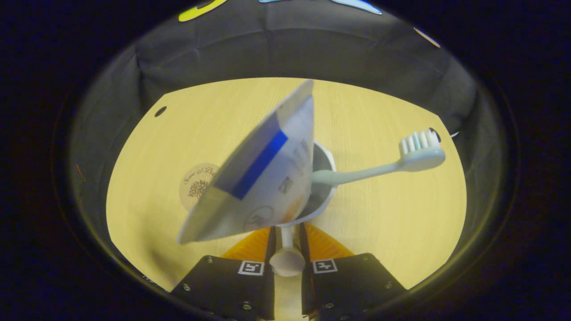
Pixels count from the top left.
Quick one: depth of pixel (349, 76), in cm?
Around 33.4 cm.
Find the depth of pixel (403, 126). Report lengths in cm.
Somewhere near 23.7 cm.
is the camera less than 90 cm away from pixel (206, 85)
Yes
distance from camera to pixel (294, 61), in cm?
About 33.3 cm.
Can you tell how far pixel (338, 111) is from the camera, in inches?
10.0 in.
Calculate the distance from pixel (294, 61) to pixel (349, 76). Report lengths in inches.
Straight line: 7.1 in.
